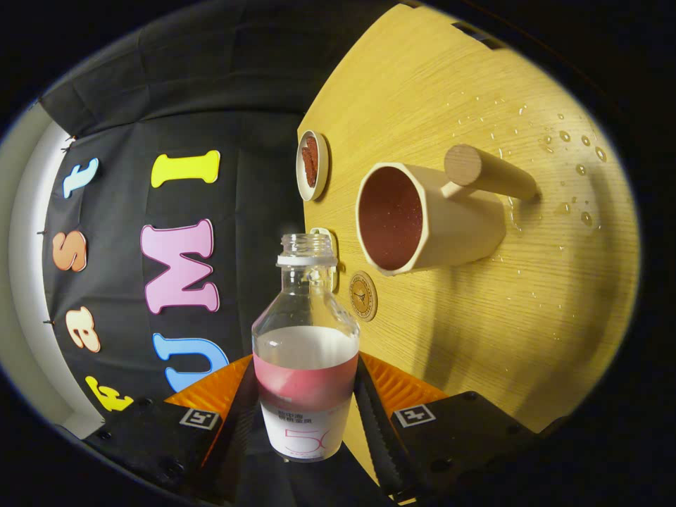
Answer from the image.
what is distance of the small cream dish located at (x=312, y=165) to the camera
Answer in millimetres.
572 millimetres.

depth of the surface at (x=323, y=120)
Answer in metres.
Looks like 0.515 metres.

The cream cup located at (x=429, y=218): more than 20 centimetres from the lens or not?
nope

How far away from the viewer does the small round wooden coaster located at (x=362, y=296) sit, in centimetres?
That's 37.8 centimetres.

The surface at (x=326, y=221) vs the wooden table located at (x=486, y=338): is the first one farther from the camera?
yep

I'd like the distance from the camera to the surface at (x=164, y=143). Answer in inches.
Depth: 26.2 inches.

